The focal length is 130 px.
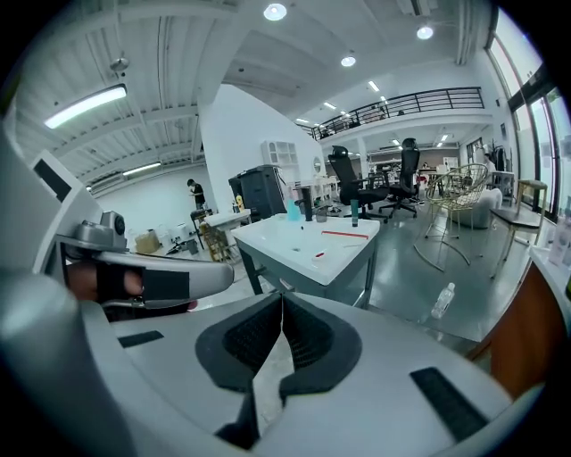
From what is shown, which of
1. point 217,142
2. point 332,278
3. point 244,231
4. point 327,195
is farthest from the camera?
point 327,195

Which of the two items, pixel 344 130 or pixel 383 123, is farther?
pixel 344 130

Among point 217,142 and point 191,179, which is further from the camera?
point 191,179

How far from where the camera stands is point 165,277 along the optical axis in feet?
0.221

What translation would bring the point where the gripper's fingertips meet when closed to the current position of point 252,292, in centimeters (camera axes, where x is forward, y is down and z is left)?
(123.1, 64.3, 33.1)

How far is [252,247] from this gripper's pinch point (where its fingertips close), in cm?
49.8

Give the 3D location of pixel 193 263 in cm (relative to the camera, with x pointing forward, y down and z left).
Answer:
(8.5, 2.6, 6.5)

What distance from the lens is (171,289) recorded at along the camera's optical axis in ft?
0.226

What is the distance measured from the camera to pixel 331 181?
174.14 inches

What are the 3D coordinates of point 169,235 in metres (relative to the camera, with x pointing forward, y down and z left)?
(4.015, 0.295, 4.141)

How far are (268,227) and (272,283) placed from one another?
35.4 cm

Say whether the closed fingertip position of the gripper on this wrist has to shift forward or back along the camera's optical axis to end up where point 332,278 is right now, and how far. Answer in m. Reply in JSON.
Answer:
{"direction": "forward", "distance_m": 0.188}

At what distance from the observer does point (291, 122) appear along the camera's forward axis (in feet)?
11.693

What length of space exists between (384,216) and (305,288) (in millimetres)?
1866

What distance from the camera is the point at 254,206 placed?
2.080 metres

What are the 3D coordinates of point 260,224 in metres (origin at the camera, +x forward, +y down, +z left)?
(0.864, -0.017, 0.147)

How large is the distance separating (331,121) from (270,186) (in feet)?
20.643

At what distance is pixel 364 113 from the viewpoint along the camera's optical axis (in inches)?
168.67

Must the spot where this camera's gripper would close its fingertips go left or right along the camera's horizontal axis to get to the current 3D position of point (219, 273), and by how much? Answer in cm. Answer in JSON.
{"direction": "left", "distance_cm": 4.4}

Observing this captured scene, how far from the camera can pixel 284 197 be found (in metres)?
2.203

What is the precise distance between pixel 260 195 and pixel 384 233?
174.8 cm

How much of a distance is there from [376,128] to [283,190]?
518.9 centimetres

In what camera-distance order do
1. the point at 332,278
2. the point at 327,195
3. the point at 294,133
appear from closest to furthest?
the point at 332,278 → the point at 294,133 → the point at 327,195

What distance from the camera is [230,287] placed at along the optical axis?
1.446 m

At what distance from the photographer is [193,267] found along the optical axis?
0.083 metres

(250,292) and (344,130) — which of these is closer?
(250,292)

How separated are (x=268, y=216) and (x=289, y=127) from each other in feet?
10.651
